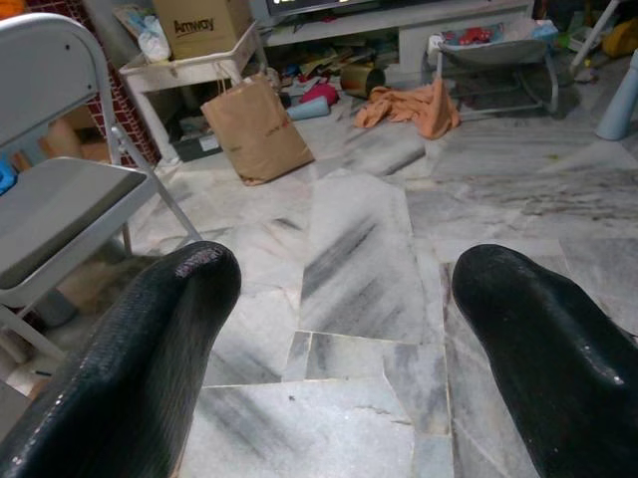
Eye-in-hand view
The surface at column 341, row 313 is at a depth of 102.6 cm.
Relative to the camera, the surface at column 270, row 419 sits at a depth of 86.7 cm.
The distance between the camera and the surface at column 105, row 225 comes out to 84.1 cm.
